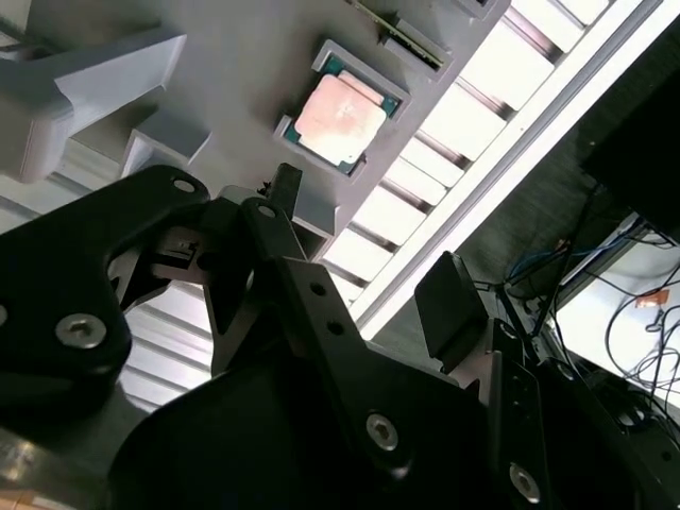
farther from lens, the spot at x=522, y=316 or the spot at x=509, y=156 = spot at x=522, y=316
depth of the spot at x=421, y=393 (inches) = 3
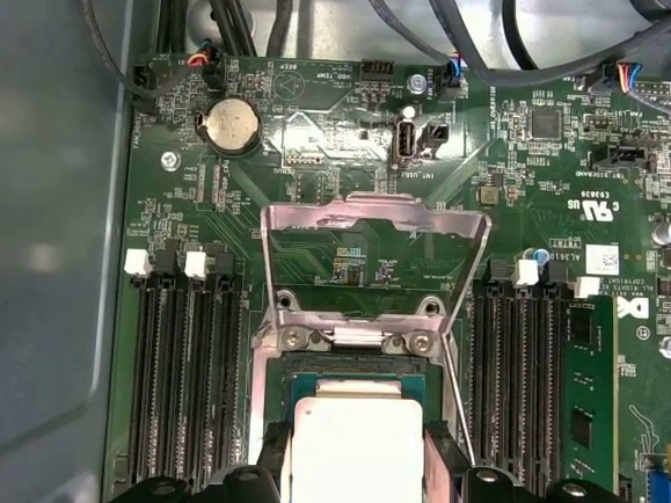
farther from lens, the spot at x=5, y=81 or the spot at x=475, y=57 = spot at x=475, y=57
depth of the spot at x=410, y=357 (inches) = 7
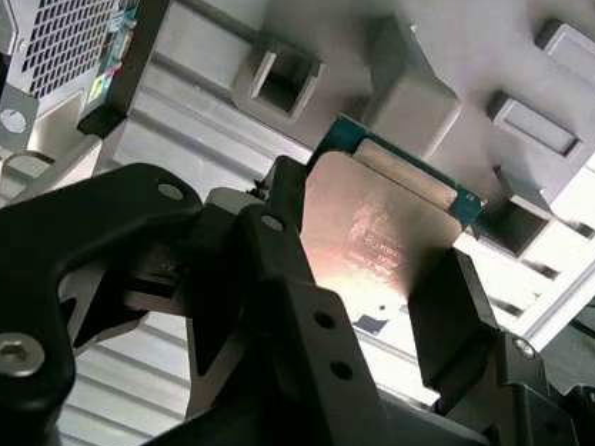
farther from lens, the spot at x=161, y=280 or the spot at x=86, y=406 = spot at x=86, y=406
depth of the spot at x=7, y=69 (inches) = 8
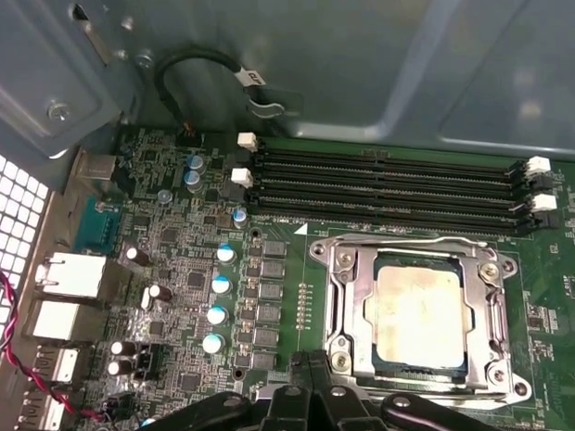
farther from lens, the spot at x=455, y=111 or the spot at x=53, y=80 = spot at x=455, y=111
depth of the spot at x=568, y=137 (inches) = 7
